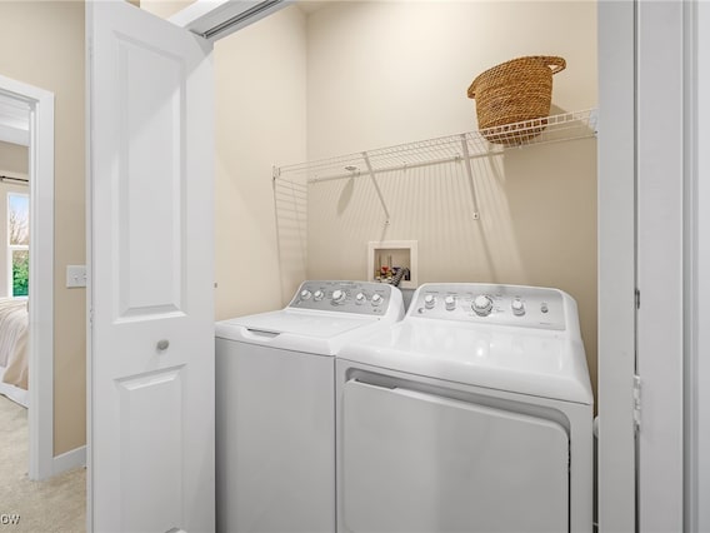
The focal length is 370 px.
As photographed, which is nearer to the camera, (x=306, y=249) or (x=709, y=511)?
(x=709, y=511)

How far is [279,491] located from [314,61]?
2349 mm

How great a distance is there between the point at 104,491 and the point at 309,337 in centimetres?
76

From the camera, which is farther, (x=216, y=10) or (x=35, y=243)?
(x=35, y=243)

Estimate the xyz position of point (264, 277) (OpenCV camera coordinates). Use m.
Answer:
(-0.50, 0.06, 2.05)

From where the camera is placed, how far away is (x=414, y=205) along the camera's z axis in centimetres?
200

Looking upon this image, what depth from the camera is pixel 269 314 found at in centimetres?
187

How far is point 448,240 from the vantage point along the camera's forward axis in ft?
6.25

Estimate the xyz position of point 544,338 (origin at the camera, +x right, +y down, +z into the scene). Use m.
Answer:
(0.65, 0.25, 1.29)

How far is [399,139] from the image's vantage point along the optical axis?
6.68 feet

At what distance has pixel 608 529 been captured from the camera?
2.19ft

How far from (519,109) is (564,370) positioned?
3.45 ft

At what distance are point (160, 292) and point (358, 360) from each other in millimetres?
714

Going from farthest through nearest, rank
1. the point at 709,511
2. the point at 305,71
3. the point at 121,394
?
the point at 305,71 > the point at 121,394 > the point at 709,511

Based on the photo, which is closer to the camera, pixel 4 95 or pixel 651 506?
pixel 651 506

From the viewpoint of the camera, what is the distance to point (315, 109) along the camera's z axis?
2.36 metres

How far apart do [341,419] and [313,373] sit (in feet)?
0.57

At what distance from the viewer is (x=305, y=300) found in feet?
6.59

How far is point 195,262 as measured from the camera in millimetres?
1364

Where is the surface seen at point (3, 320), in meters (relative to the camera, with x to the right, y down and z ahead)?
(-3.03, 0.47, 3.17)

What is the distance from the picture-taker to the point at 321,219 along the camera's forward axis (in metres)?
2.31

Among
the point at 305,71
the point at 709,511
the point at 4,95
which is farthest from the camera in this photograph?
the point at 305,71

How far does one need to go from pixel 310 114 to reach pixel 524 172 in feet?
4.46
